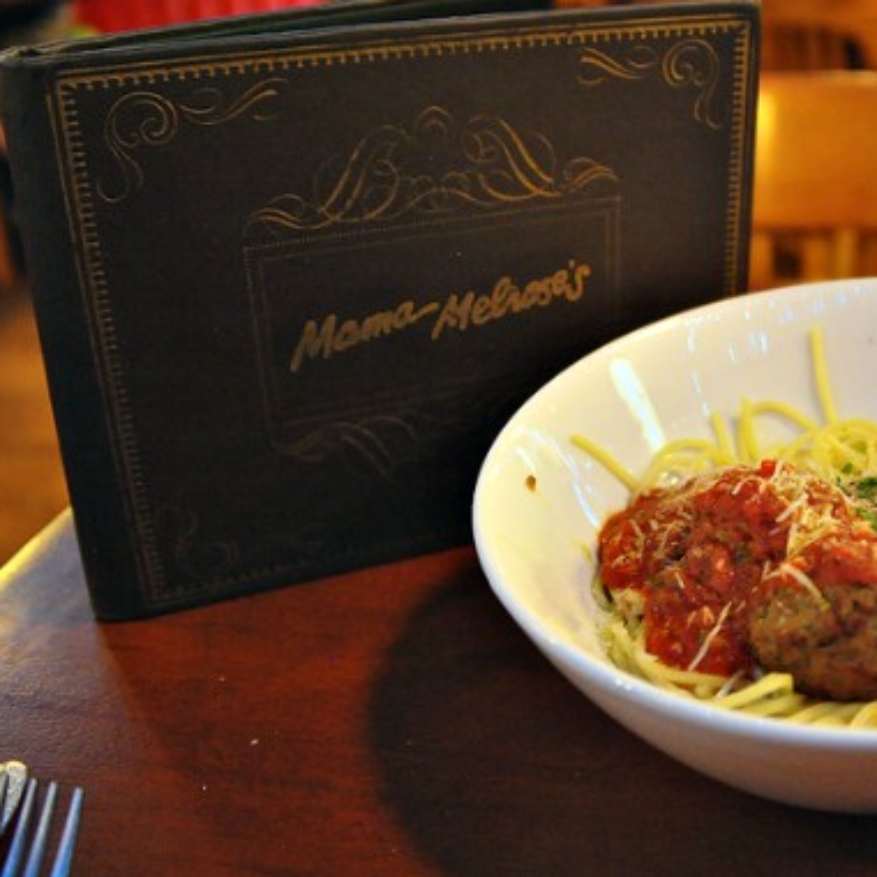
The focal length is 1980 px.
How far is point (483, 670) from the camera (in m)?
0.605
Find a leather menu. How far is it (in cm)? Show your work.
Position in the image: (349, 257)
Endpoints: (58, 409), (751, 49)
Span in the image = √((751 - 58)² + (409 - 49)²) = 781 px
Real span ≈ 24.8 cm
Depth = focal length × real span / span in the image = 1980 × 24.8 / 781 = 62.9 cm
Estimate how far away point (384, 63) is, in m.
0.603
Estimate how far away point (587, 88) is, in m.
0.642
